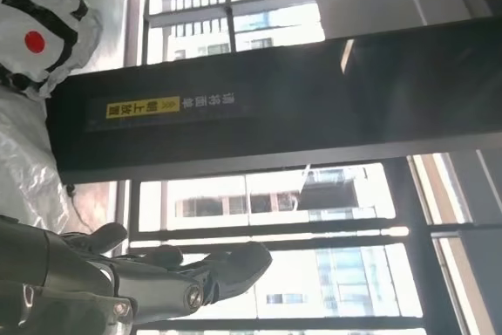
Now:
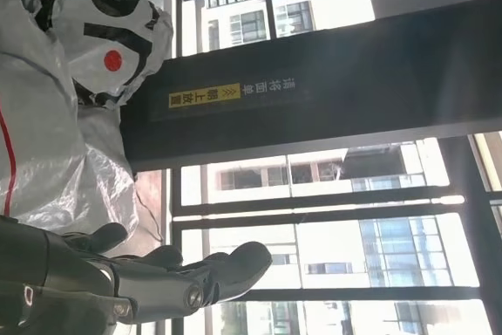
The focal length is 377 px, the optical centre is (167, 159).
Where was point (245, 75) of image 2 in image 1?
[187, 88]
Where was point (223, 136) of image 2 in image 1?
[159, 149]
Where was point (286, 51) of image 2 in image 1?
[231, 65]
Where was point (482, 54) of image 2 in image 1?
[410, 78]
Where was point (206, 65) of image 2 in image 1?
[148, 77]
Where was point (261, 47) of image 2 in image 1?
[206, 61]
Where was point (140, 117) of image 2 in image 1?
[77, 127]
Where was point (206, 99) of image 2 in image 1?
[144, 111]
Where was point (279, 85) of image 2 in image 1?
[218, 100]
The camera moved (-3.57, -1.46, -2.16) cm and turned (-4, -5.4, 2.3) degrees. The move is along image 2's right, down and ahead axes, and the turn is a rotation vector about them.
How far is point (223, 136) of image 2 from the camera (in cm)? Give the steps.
Same point in image 1: (159, 149)
Lens distortion: small
Without the rotation = (159, 149) rotated by (4, 5.4, -2.3) degrees = (194, 122)
Disparity in x = 194 − 223 = -29 px
Pixels from centre = 194 − 167 = 27 px
Depth = (focal length × move right − pixels from centre × move ahead) ÷ disparity = (377 × (-3.57) − 27 × (-2.16)) ÷ (-29) = (-1345.89 − (-58.32)) ÷ (-29) = -1287.57 ÷ (-29) = 44.4 cm
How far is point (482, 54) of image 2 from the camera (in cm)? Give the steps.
Same point in image 1: (410, 78)
Lens distortion: small
Without the rotation = (410, 78) rotated by (4, 5.4, -2.3) degrees = (465, 32)
Disparity in y = 32 − 54 = -22 px
Pixels from centre = 32 − 159 = -127 px
Depth = (focal length × move down − pixels from centre × move ahead) ÷ disparity = (377 × (-1.46) − (-127) × (-2.16)) ÷ (-22) = (-550.42 − 274.32) ÷ (-22) = -824.74 ÷ (-22) = 37.5 cm
